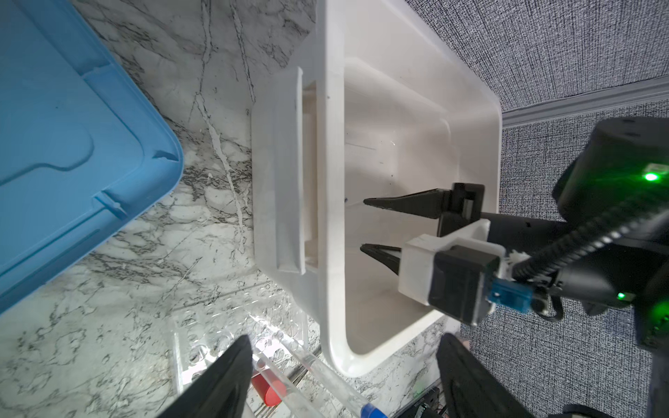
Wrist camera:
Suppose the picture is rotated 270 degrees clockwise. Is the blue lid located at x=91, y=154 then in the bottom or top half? bottom
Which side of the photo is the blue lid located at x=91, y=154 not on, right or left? right
